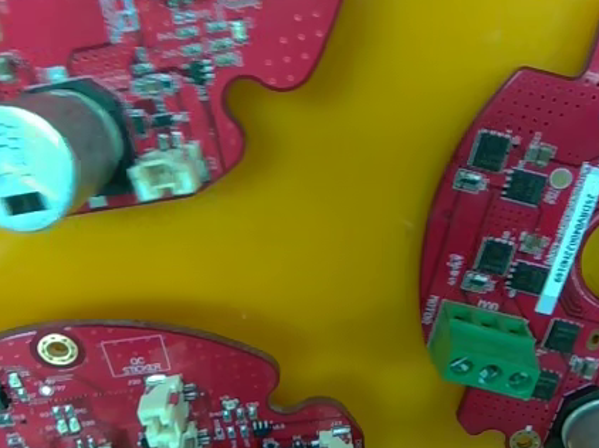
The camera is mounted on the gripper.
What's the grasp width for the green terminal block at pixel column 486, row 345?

19 mm

